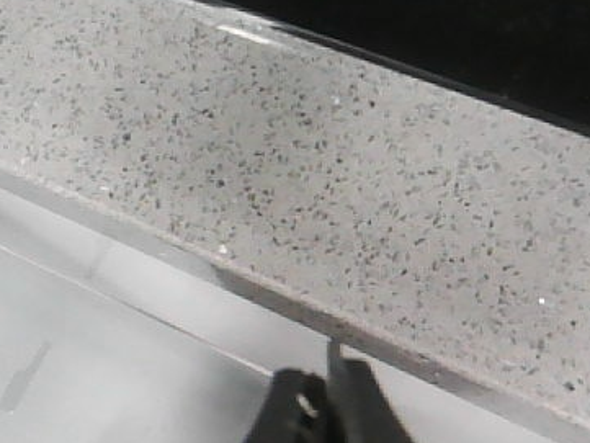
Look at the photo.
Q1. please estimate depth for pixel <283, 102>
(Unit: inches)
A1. about 10.9 inches

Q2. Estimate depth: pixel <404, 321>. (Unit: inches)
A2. about 9.6 inches

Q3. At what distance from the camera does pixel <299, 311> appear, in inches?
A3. about 10.2 inches

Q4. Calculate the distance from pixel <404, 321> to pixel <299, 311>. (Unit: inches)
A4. about 1.4 inches

